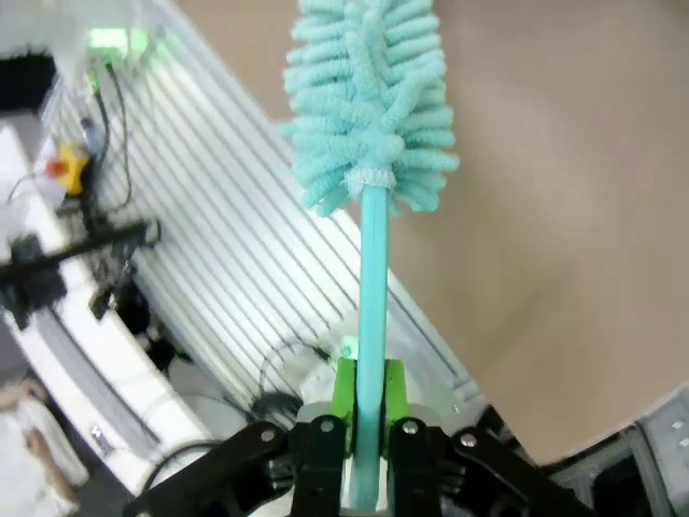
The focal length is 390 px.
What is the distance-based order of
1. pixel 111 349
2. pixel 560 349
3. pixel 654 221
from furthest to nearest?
pixel 111 349, pixel 560 349, pixel 654 221

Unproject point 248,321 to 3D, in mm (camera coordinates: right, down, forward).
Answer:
(-160, 94, 700)

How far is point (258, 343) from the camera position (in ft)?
2.32

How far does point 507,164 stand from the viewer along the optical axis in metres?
0.32

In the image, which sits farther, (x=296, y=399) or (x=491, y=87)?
(x=296, y=399)

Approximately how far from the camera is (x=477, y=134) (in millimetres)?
321

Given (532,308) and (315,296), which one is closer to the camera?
(532,308)

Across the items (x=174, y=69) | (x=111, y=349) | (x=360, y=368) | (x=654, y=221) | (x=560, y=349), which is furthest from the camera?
(x=111, y=349)

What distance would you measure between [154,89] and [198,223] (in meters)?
0.27

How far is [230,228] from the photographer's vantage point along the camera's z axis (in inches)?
25.06

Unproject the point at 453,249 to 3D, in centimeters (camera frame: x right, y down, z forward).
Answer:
(11.4, -2.0, 36.9)

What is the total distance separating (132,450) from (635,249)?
3.551 ft

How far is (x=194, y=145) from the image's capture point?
24.32 inches

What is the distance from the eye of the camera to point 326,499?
7.9cm

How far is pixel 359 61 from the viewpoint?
0.12 meters

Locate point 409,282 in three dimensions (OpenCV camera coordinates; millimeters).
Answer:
(76, 13, 398)

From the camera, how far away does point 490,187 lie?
333 millimetres

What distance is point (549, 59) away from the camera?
10.57 inches

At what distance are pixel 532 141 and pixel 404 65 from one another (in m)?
0.23

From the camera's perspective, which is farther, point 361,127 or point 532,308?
point 532,308

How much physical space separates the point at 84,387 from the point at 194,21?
0.86m

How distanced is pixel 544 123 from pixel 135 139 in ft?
2.27

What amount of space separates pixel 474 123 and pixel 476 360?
0.24 metres
